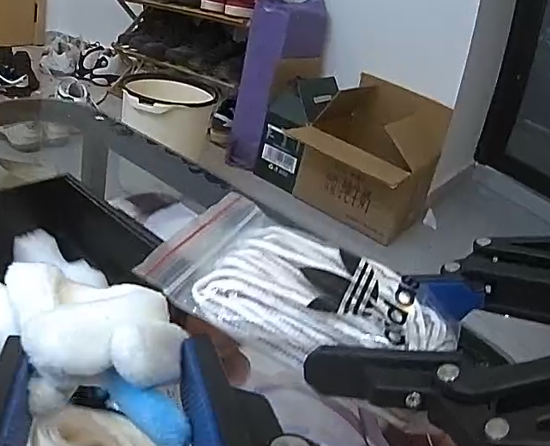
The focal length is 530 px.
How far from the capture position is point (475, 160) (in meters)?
2.158

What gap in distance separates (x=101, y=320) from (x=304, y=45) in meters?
1.627

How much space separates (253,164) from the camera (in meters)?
1.660

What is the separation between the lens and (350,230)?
4.892ft

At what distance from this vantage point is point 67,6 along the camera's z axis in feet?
7.928

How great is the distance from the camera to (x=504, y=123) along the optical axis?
2048 millimetres

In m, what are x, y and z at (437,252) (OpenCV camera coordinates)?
(0.490, 0.085, 1.521)

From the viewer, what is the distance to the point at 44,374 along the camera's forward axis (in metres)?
0.102

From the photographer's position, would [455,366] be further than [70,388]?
Yes

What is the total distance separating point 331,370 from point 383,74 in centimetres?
159.6

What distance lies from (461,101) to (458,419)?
1602mm

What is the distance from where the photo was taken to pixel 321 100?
158.1cm

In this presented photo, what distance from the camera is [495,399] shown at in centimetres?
14.1

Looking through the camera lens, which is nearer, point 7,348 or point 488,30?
point 7,348

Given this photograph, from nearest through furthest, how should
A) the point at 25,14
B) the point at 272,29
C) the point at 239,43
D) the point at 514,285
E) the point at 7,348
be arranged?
1. the point at 7,348
2. the point at 514,285
3. the point at 272,29
4. the point at 239,43
5. the point at 25,14

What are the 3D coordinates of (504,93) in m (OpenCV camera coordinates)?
(0.986, -0.507, 2.009)

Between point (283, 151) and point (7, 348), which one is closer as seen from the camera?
point (7, 348)

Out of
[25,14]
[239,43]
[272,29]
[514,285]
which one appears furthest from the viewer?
[25,14]

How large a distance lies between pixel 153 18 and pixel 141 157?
1.602m

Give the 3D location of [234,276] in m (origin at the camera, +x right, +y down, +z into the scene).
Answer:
(-0.014, 0.018, 0.180)

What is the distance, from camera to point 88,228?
0.982 ft

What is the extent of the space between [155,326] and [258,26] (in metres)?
1.545

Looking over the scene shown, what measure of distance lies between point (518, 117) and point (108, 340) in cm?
226.6
